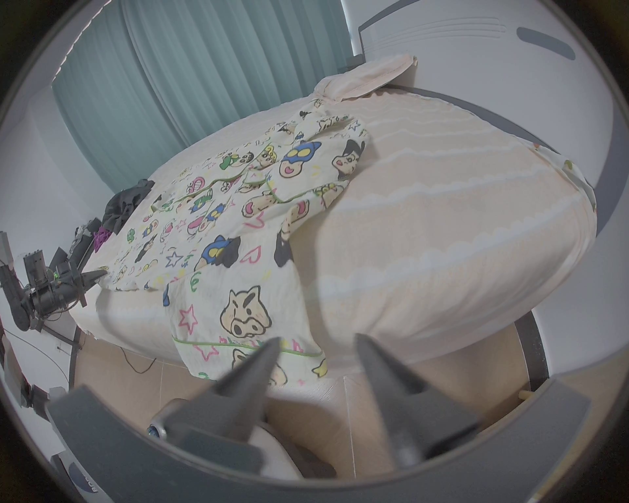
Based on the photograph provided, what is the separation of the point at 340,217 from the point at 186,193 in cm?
34.2

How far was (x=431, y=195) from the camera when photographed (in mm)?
144

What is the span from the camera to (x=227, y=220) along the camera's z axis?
0.591 feet

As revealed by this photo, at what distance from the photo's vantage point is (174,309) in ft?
0.407

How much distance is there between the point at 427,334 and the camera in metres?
0.128

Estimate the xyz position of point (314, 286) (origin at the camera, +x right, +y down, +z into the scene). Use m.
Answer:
(0.000, 0.025, 0.123)

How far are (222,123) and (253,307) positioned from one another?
1848 millimetres

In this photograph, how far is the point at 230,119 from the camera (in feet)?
3.968

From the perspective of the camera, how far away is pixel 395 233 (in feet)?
0.428

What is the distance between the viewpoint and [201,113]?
1.098m

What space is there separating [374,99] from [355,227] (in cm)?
62.7

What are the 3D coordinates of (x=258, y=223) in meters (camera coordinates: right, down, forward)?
(-0.052, -0.027, 0.156)

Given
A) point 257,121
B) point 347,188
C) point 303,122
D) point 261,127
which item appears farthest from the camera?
point 257,121

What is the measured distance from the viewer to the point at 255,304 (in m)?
0.121

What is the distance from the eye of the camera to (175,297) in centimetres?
13.0

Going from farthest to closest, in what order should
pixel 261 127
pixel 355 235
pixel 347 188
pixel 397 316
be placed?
1. pixel 261 127
2. pixel 347 188
3. pixel 355 235
4. pixel 397 316

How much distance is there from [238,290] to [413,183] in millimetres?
198

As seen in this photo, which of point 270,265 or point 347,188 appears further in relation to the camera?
point 347,188

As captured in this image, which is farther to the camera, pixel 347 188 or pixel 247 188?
pixel 247 188

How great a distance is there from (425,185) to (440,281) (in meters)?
0.104

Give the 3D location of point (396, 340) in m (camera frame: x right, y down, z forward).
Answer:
(0.069, 0.074, 0.124)

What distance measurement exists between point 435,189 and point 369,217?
0.277ft
